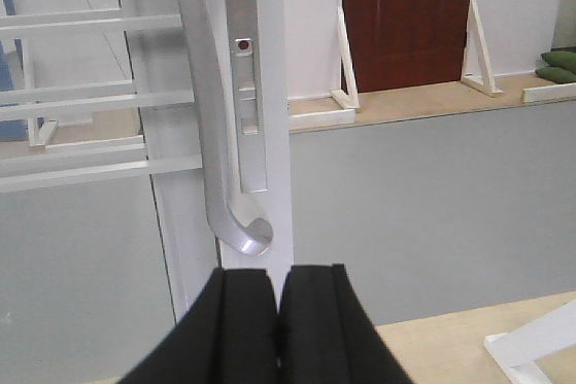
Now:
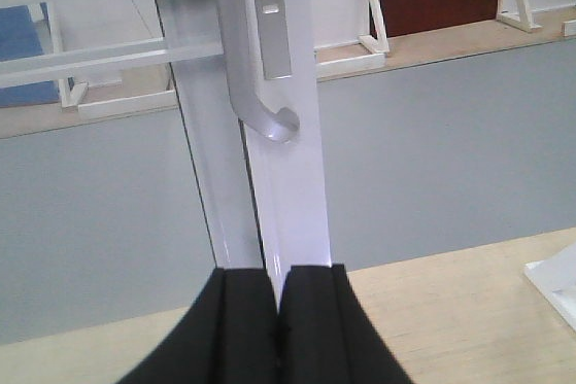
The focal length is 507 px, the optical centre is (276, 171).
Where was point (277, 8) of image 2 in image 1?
[257, 130]
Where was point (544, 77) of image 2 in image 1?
[505, 142]
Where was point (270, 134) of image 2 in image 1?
[243, 247]
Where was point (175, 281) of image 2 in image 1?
[136, 342]
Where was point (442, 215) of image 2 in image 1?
[406, 280]
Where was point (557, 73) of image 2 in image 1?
[517, 139]
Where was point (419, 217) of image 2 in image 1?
[384, 281]
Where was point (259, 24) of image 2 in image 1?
[239, 146]
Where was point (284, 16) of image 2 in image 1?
[263, 137]
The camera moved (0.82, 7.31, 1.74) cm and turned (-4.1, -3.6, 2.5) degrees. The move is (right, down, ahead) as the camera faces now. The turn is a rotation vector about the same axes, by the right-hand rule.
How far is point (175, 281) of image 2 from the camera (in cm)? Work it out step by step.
Same point in image 1: (136, 342)
Lens distortion: small
Corrected for the turn = (136, 342) rotated by (4.1, 3.6, -2.5) degrees = (179, 305)
Disparity in y = 305 − 281 = 24 px
Pixels from centre = 305 − 171 = 134 px
Depth = (focal length × move down − pixels from centre × move ahead) ÷ disparity = (507 × 7.31 − 134 × 1.74) ÷ 24 = (3706.17 − 233.16) ÷ 24 = 3473.01 ÷ 24 = 144.7 cm
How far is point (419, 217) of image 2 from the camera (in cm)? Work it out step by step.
Same point in image 1: (384, 281)
Lens distortion: small
Corrected for the turn = (384, 281) rotated by (4.1, 3.6, -2.5) degrees = (420, 239)
Disparity in y = 239 − 217 = 22 px
Pixels from centre = 239 − 171 = 68 px
Depth = (focal length × move down − pixels from centre × move ahead) ÷ disparity = (507 × 7.31 − 68 × 1.74) ÷ 22 = (3706.17 − 118.32) ÷ 22 = 3587.85 ÷ 22 = 163.1 cm
